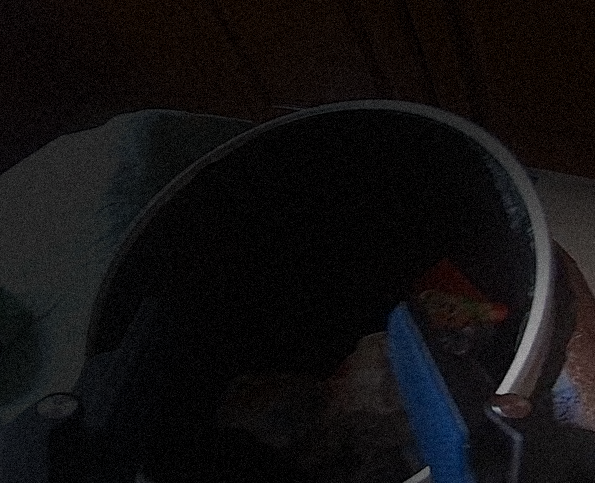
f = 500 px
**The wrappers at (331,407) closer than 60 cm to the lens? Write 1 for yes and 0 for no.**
1

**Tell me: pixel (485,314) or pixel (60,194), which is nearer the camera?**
pixel (485,314)

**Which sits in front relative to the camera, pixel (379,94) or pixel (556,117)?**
pixel (556,117)

